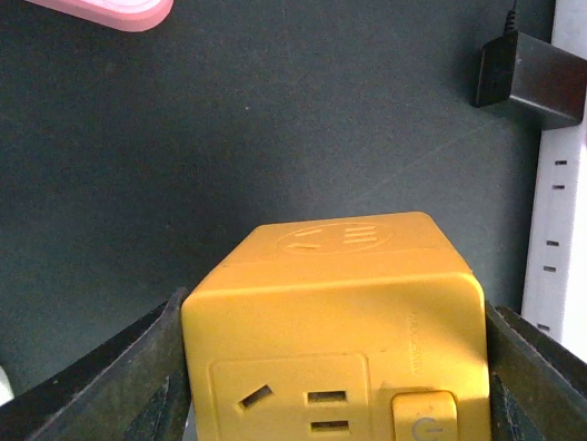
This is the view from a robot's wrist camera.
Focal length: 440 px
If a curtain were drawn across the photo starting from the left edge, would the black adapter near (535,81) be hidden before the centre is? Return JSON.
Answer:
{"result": "no"}
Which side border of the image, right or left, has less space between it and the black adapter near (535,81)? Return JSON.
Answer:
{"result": "right"}
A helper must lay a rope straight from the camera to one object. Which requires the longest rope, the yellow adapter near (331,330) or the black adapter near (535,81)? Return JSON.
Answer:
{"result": "the black adapter"}
